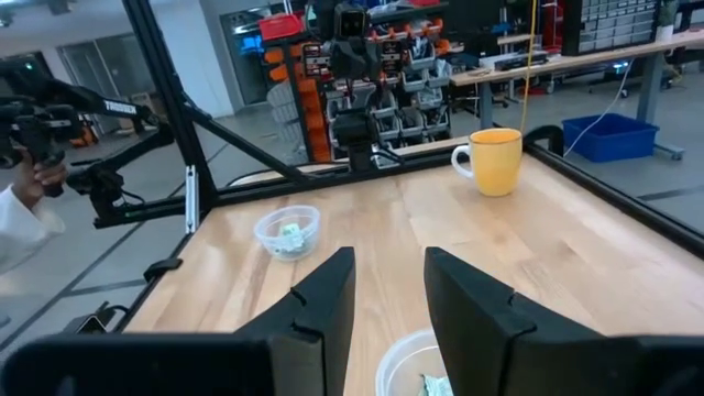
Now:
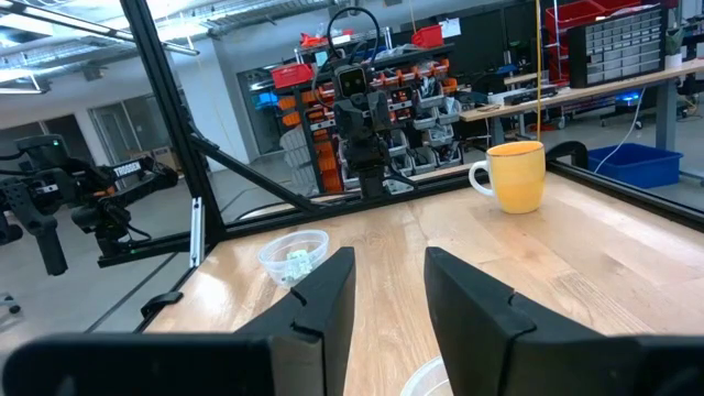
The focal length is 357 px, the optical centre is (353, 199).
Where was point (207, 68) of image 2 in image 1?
[187, 7]
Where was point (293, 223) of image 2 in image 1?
[283, 193]
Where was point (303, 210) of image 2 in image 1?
[292, 180]
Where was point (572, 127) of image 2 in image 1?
[561, 91]
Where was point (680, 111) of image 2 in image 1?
[665, 82]
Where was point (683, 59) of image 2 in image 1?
[674, 31]
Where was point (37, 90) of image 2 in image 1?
[1, 23]
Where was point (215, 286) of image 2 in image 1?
[211, 254]
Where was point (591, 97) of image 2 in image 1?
[580, 65]
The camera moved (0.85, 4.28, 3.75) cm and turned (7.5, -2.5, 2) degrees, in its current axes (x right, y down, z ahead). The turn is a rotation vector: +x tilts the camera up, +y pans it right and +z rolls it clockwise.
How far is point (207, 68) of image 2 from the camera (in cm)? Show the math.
Match in image 1: (187, 7)
Lens distortion: small
With the camera's turn undone = (187, 7) rotated by (-7.5, 2.5, -2) degrees = (209, 72)
Parallax in y = 72 − 68 = 4 px, too small to triangulate
Depth by eye ≈ 508.4 cm
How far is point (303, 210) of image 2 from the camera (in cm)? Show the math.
Match in image 1: (292, 180)
Lens distortion: small
With the camera's turn undone = (292, 180) rotated by (-7.5, 2.5, -2) degrees = (308, 229)
Parallax in y = 229 − 210 = 19 px
Pixels from centre = 229 − 199 = 30 px
Depth = (focal length × move down − pixels from centre × move ahead) / parallax = (357 × 4.28 − 30 × 3.75) / 19 = (1527.96 − 112.5) / 19 = 1415.46 / 19 = 74.5 cm
